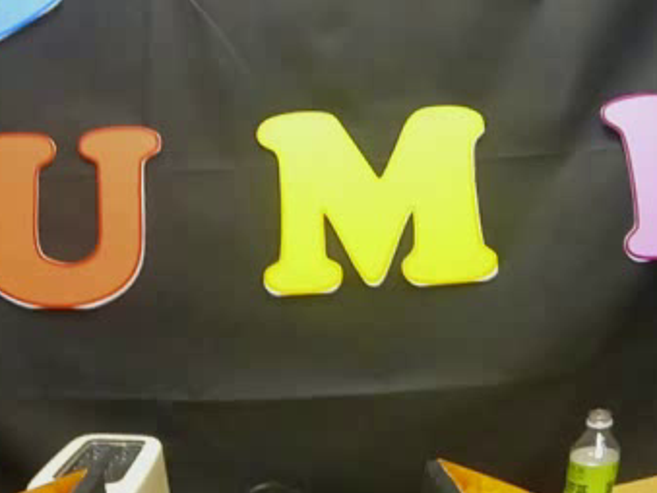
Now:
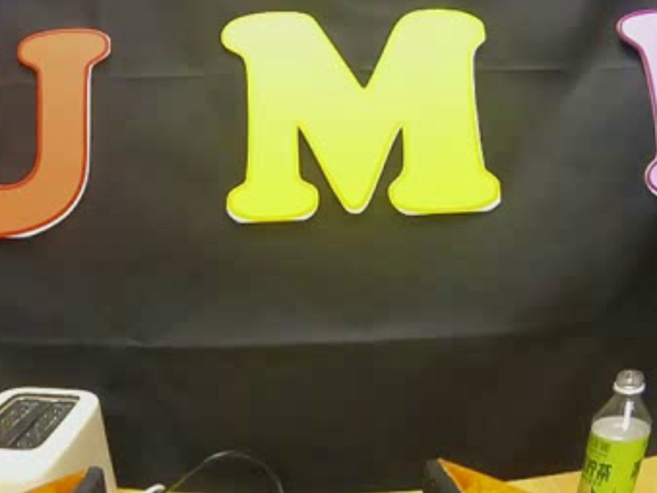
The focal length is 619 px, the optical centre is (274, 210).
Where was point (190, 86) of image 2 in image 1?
[231, 178]
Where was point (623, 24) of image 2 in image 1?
[606, 109]
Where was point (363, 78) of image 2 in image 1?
[379, 170]
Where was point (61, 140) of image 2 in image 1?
[118, 225]
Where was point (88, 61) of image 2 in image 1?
[141, 156]
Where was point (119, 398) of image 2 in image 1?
[173, 443]
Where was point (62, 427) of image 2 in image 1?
[133, 469]
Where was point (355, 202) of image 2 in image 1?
[373, 277]
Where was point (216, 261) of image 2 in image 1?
[254, 327]
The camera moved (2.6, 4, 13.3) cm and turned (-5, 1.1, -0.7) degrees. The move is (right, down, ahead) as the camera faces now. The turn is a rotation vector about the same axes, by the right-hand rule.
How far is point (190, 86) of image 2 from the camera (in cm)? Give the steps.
In image 1: (231, 178)
Lens distortion: too large to triangulate
Depth by eye ≈ 71.6 cm
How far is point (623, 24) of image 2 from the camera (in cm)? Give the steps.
In image 1: (606, 109)
Lens distortion: too large to triangulate
Depth by eye ≈ 68.0 cm
